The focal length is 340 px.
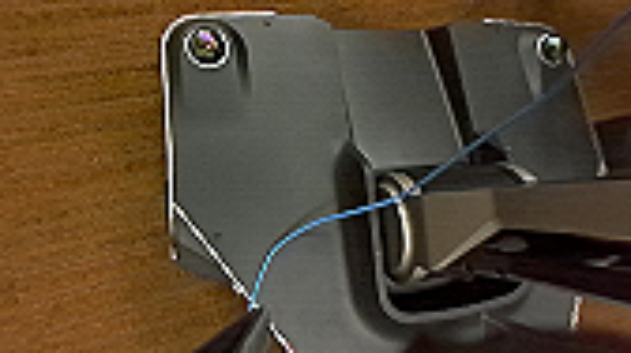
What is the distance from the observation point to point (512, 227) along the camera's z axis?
27.5cm

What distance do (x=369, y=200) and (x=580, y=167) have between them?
1.295 feet

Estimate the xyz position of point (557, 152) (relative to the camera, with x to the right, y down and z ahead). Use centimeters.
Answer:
(38.1, -3.9, 53.4)

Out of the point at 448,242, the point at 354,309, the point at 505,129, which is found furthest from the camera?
the point at 505,129

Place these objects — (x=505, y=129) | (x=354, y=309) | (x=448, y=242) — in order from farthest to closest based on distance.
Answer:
(x=505, y=129) > (x=354, y=309) > (x=448, y=242)

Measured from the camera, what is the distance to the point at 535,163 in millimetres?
519

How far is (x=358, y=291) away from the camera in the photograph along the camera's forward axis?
400mm

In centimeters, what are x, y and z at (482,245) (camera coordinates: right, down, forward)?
(15.0, 6.2, 30.6)

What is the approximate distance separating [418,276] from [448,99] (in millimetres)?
311

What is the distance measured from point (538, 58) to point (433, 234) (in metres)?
0.421

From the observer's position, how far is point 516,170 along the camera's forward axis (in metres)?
0.385

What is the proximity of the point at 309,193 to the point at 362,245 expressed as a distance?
8.9 cm

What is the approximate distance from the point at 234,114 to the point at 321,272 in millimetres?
220

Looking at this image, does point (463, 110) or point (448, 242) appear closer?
point (448, 242)

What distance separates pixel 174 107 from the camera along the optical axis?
411mm

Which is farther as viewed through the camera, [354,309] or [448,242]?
[354,309]

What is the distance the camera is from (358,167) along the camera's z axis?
43.8cm

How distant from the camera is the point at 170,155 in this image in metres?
0.400

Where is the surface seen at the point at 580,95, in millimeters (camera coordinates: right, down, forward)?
(438, -134, 562)

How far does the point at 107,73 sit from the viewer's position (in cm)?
47.6

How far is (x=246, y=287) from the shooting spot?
1.259 feet

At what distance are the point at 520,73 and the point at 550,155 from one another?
14.1cm
